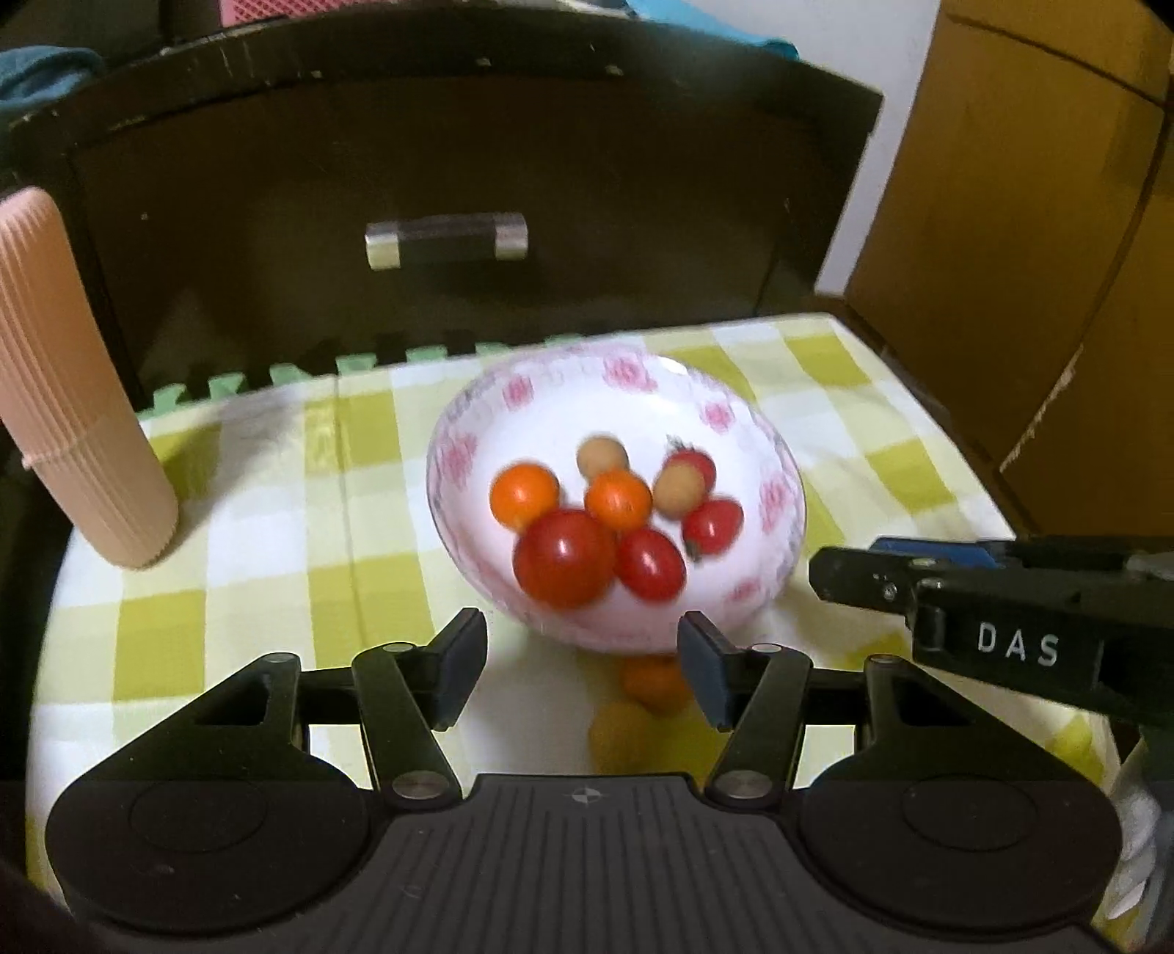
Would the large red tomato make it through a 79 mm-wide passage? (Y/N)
Y

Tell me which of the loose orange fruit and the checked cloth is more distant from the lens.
the checked cloth

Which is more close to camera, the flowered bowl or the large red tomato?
the large red tomato

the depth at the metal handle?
261 mm

